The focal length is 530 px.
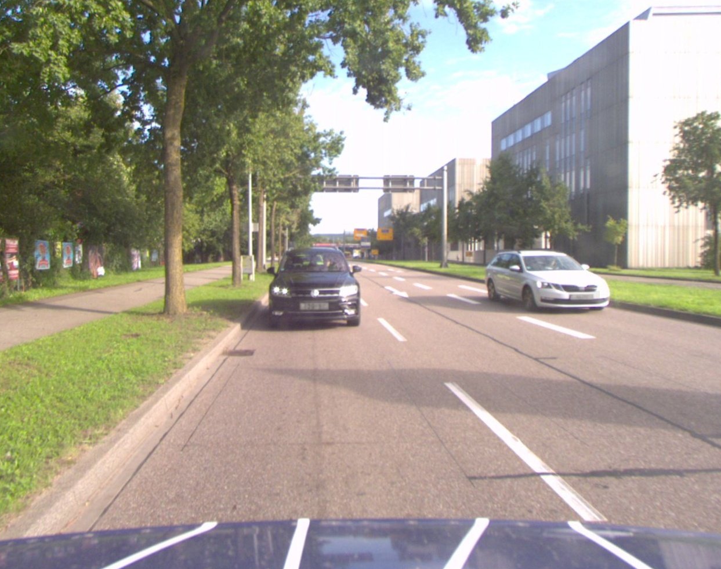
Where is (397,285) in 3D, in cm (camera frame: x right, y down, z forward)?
(145, 0, 2359)

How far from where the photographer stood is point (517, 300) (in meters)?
14.0

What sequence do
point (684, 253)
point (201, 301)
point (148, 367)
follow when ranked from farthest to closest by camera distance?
point (684, 253)
point (201, 301)
point (148, 367)

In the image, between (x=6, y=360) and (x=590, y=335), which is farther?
(x=590, y=335)

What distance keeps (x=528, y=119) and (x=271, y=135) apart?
62464 millimetres

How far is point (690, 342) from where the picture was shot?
957cm

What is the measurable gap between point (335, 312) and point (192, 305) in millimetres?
5580

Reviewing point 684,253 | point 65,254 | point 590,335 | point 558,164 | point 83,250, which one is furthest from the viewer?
point 558,164

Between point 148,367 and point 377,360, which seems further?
point 377,360

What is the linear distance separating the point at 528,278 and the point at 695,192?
23.1 meters

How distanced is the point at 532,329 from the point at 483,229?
59.2m

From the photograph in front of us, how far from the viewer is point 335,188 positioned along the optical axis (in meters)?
36.1

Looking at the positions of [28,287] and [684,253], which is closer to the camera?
[28,287]

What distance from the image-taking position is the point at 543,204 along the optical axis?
52.7 meters

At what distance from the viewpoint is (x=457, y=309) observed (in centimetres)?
1451

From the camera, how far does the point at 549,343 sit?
31.0ft

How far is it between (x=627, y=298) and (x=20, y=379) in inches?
553

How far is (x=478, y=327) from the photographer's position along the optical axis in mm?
11519

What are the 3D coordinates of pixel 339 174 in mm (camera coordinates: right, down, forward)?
(-1647, -7651, 36285)

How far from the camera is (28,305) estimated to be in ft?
43.4

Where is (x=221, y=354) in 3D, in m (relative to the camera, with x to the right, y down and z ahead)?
(-2.25, 1.10, 8.22)

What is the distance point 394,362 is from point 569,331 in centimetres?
454

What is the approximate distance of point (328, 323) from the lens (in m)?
10.5
